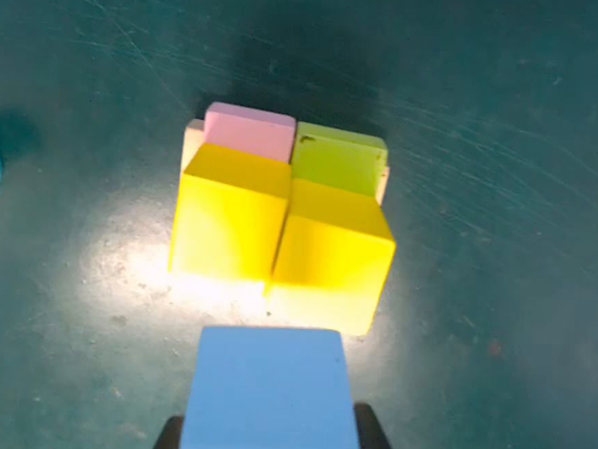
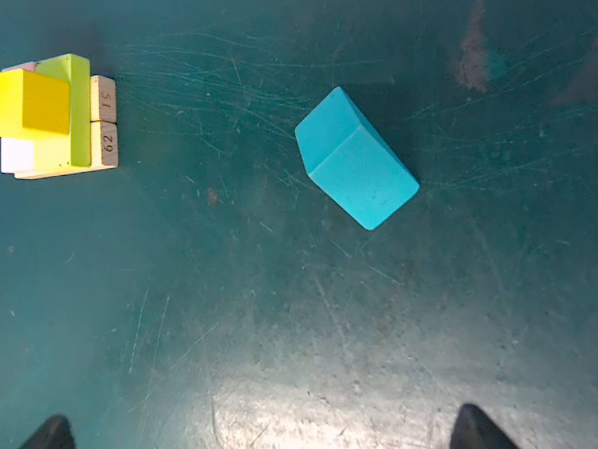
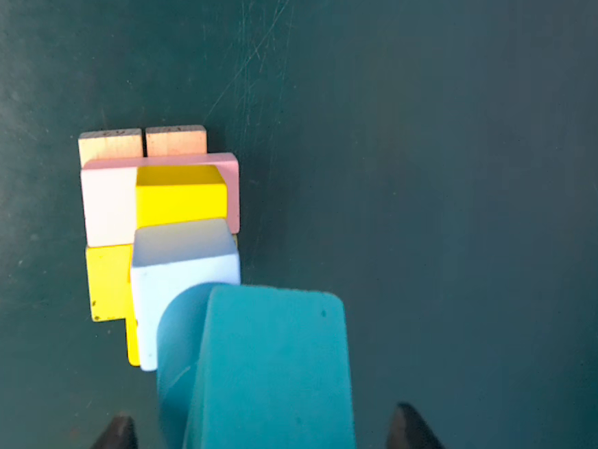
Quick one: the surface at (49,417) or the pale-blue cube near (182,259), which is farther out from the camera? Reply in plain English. The surface at (49,417) is the farther one.
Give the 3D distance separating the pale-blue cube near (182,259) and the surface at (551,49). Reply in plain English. About 22.1 centimeters.
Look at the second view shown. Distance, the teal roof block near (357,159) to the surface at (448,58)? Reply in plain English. roughly 5.8 centimeters
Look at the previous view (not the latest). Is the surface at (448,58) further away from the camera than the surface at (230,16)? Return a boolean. False
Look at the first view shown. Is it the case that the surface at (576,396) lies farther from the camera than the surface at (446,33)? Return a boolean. True
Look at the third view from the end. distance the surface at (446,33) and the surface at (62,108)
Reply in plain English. It comes to 14.8 centimeters.
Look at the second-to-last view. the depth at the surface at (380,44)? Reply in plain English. It's about 20.8 centimeters away.
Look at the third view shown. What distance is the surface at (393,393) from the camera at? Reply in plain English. Around 28.5 centimeters.
